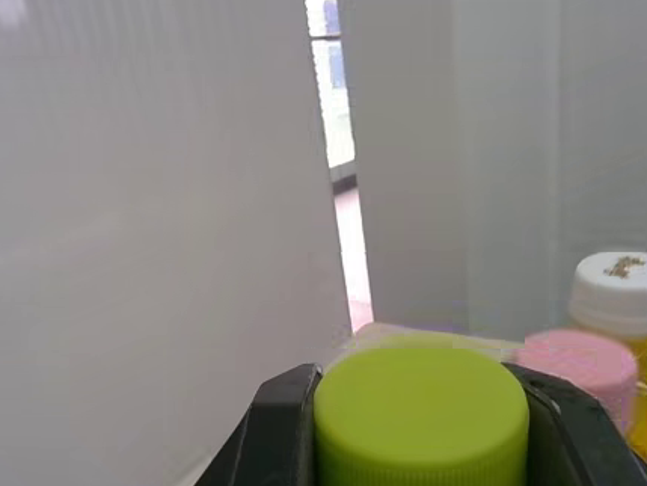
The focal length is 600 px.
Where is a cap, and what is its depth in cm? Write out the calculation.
Position in the image: (421, 426)
Edges: (317, 459), (525, 459)
Apparent size = 525 − 317 = 208 px
Actual size ≈ 2.7 cm
Depth = focal length × actual size ÷ apparent size = 600 × 2.7 ÷ 208 = 7.8 cm
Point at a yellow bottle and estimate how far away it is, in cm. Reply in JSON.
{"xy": [622, 295], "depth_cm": 18.9}
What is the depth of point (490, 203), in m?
0.88
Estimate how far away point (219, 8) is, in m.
0.66
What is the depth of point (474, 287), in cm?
94.8
